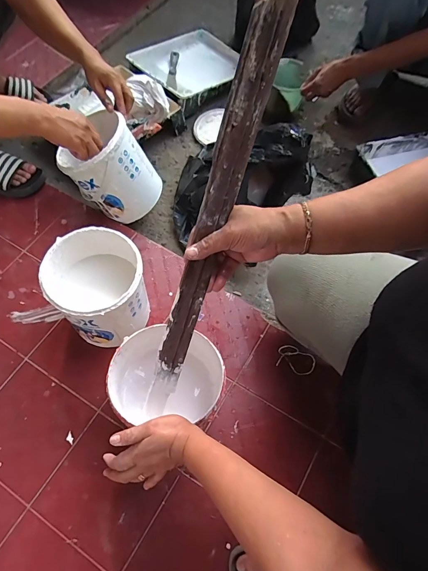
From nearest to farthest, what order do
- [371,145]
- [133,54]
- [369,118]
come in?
[371,145] → [133,54] → [369,118]

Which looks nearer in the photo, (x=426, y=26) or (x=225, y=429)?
(x=225, y=429)

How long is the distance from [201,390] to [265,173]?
0.542 m

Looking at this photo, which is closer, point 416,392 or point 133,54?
point 416,392

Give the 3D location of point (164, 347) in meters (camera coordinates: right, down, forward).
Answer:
(-0.073, 0.092, 0.452)

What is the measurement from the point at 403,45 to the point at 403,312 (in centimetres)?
93.2

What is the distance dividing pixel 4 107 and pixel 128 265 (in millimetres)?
334

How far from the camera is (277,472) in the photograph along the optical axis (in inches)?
22.58

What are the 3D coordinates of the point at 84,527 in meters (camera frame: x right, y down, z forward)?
(-0.229, 0.429, 0.509)

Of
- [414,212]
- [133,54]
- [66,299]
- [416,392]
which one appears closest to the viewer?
[416,392]

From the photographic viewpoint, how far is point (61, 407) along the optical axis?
607 millimetres

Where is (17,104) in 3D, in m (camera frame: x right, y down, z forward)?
(-0.347, -0.307, 0.576)

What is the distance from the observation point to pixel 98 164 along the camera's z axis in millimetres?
696

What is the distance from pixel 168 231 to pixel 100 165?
0.794ft

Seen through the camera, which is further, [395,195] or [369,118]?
[369,118]

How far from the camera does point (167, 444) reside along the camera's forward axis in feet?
1.323

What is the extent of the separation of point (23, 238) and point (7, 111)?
1.011 ft

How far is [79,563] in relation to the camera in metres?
0.480

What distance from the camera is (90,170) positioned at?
0.702 meters

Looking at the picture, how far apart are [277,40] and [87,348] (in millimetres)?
593

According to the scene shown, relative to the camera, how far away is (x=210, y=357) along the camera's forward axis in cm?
60.5

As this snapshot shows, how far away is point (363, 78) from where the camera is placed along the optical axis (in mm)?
1024

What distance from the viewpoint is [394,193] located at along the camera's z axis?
1.258 feet
